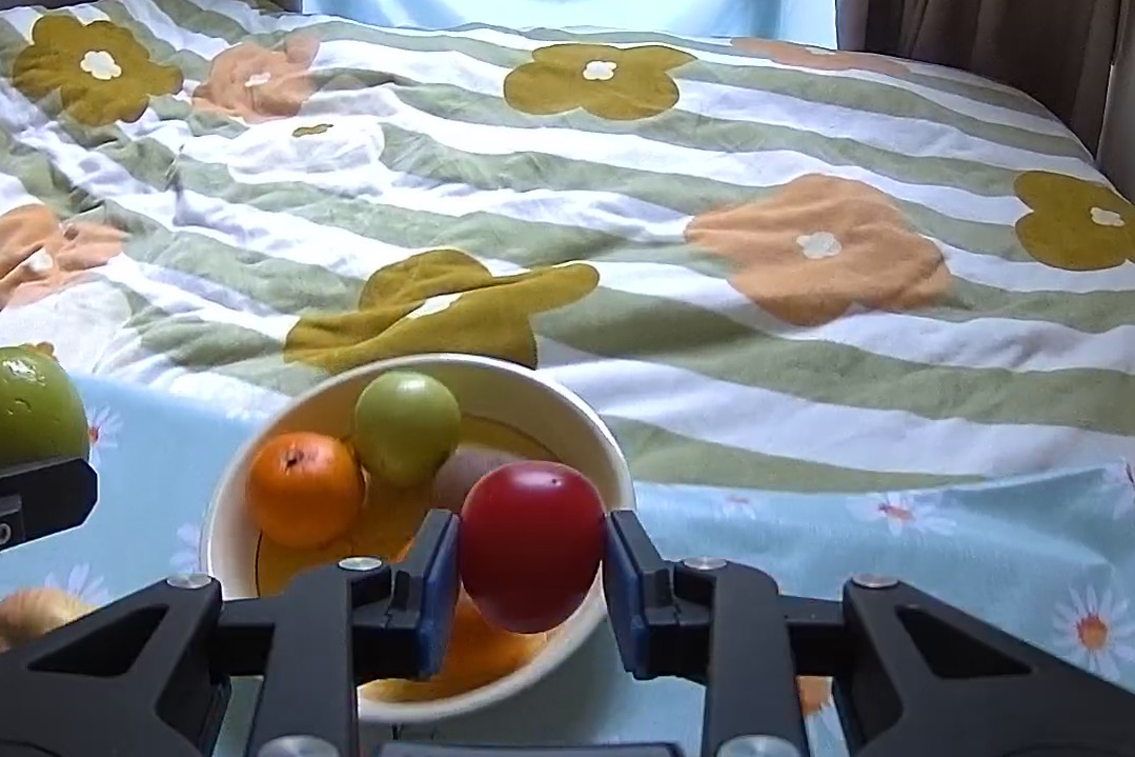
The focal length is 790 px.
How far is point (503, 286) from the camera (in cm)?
77.9
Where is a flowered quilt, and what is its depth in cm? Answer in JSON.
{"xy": [804, 267], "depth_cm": 78.3}
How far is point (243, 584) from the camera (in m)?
0.343
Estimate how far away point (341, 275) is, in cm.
86.5
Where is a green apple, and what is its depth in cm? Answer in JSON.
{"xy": [406, 424], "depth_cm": 37.0}
